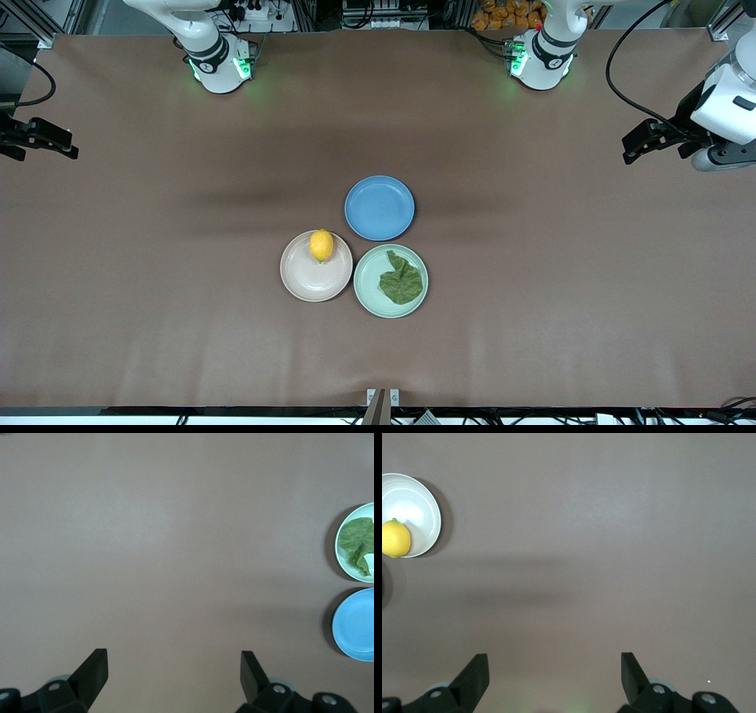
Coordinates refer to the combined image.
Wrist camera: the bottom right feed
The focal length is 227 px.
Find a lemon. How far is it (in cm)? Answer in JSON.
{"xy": [395, 538], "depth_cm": 52.6}
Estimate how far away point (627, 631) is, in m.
0.623
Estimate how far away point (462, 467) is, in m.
0.543
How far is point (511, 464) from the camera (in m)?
0.541
